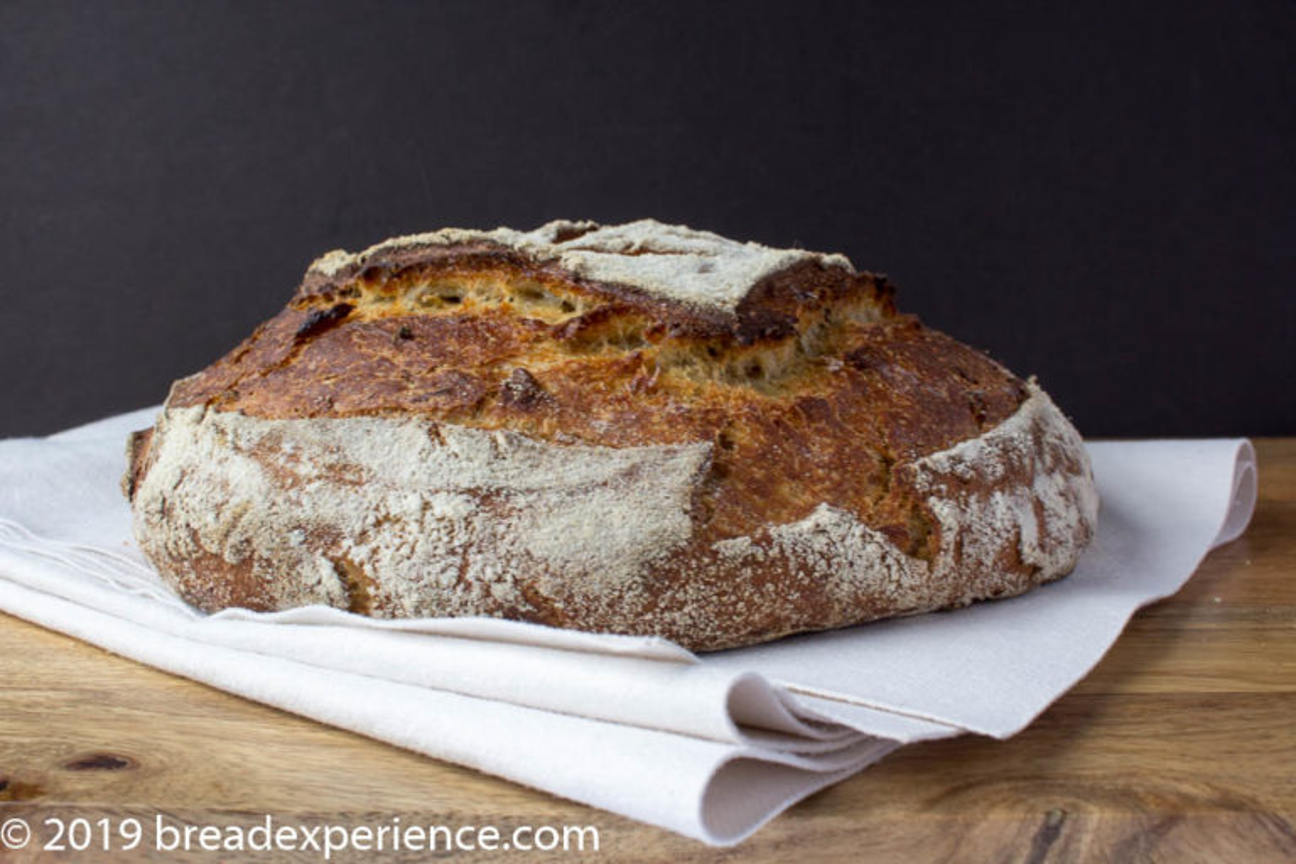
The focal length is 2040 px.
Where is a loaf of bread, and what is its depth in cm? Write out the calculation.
Position in the image: (610, 442)
Opposite edges: (137, 436), (1082, 456)
Span in the image = √((1082 − 137)² + (456 − 436)²) = 945 px
Actual span ≈ 25.5 cm
Depth = focal length × actual span ÷ span in the image = 2040 × 25.5 ÷ 945 = 55.0 cm
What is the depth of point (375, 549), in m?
0.528
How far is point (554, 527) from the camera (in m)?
0.518
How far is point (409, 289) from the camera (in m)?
0.594
